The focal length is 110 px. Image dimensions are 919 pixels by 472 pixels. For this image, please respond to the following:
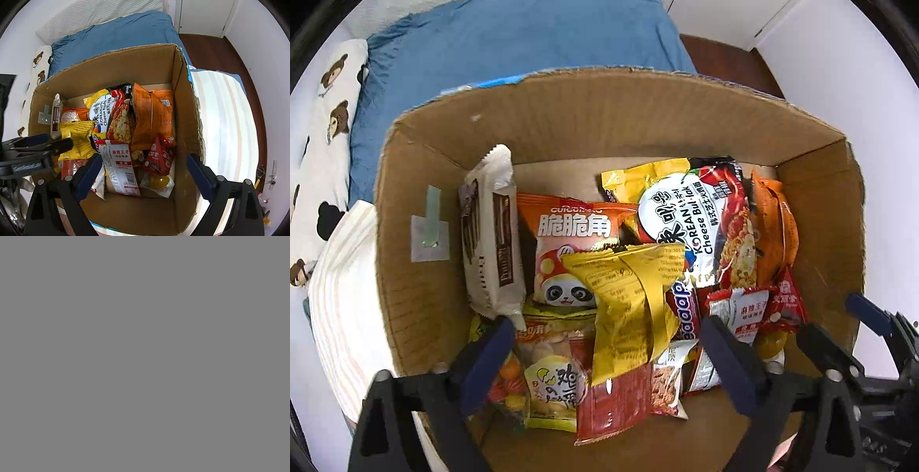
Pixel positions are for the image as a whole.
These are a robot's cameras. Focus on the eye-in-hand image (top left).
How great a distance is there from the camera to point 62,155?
0.531 feet

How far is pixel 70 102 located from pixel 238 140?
43.9 cm

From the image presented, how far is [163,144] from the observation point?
0.178m

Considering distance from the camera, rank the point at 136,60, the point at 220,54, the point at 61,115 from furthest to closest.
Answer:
the point at 220,54 > the point at 61,115 > the point at 136,60

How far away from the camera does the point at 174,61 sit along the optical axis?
0.502ft

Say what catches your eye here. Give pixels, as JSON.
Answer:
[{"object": "clear jelly cup", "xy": [159, 181]}]

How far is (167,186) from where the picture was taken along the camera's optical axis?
0.180 metres

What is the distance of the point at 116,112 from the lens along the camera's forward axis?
0.633ft

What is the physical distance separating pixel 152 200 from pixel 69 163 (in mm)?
186

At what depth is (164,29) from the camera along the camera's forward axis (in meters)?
0.660

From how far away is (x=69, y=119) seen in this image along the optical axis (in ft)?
0.667

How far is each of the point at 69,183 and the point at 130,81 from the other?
0.209 m

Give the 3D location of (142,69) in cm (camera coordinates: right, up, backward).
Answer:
(-0.3, 9.5, -18.7)

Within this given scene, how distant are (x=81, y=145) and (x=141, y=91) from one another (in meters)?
0.152

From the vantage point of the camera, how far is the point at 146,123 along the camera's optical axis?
0.184 m

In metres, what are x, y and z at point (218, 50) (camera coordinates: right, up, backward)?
(1.046, 1.015, -1.077)

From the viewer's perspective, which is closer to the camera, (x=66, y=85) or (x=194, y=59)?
(x=66, y=85)

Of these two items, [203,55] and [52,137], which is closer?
[52,137]
